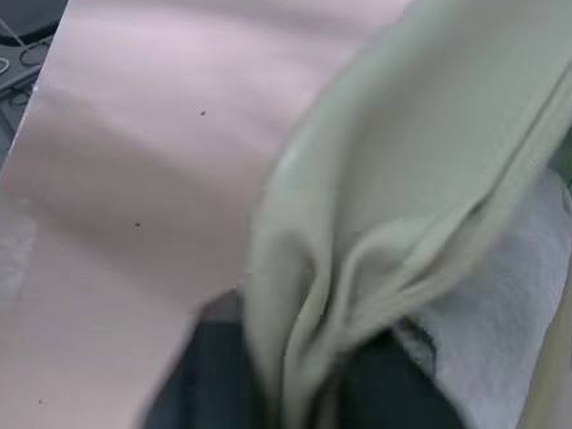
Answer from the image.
Judging by eye, the spot at (317, 367) is 6.6cm from the camera.
Judging by eye, the spot at (519, 146) is 8.5cm from the camera.
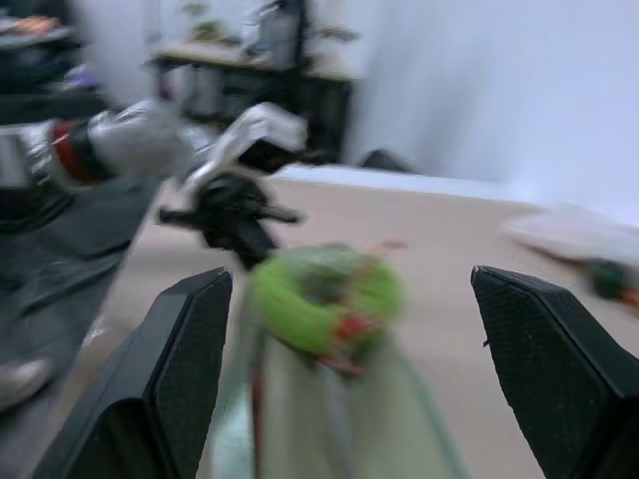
Judging by eye, the spot at (295, 455) is 16.7cm from the camera.
Judging by eye, the spot at (79, 385) is 31.2cm from the camera.
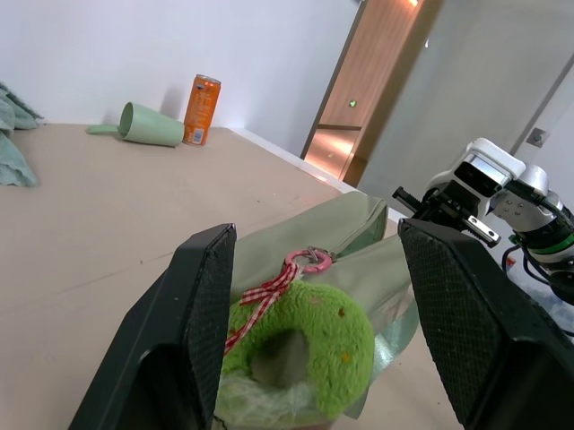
Judging by eye, the spot at (146, 309) is 6.5cm from the camera.
Judging by eye, the spot at (134, 256) is 38.6cm from the camera.
